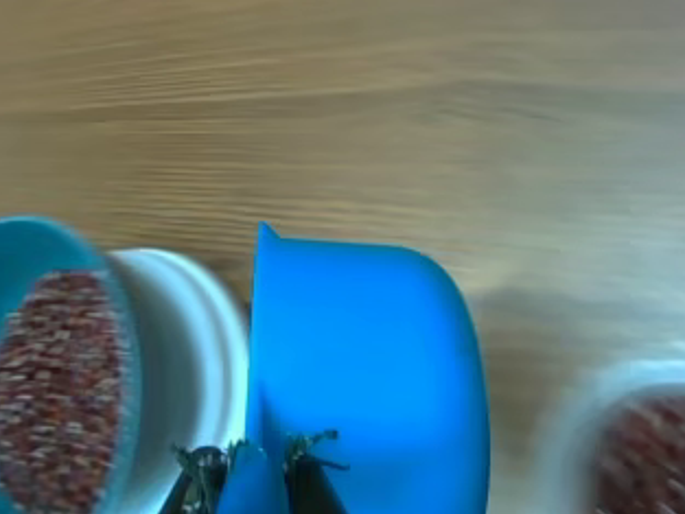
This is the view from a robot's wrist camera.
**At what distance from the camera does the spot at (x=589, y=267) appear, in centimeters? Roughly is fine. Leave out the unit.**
31

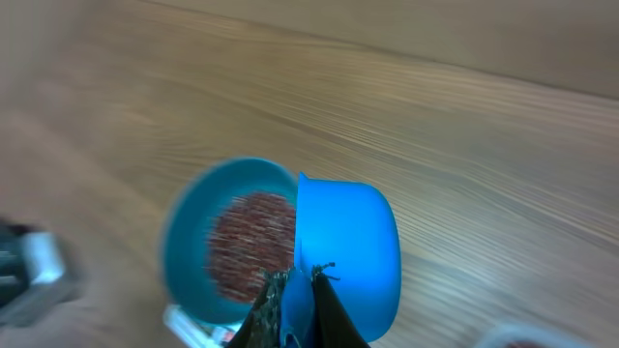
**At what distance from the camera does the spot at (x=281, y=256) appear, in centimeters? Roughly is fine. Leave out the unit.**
34

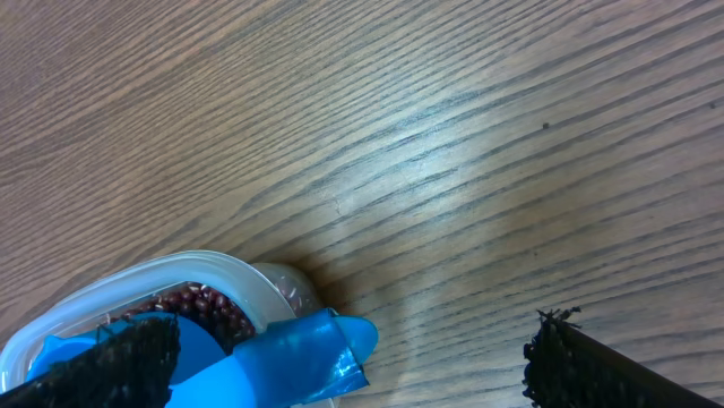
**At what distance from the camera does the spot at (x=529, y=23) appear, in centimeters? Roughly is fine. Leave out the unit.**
16

